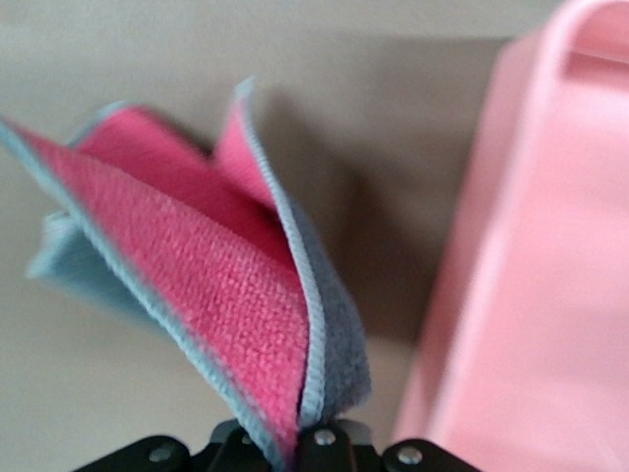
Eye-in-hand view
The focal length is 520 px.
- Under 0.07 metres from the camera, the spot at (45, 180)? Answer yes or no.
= no
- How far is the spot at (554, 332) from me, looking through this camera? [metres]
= 0.252
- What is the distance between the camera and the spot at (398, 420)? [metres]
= 0.283
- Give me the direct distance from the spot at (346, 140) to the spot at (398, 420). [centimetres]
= 15.3
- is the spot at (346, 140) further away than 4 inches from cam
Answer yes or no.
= yes
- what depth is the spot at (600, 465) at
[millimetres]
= 275
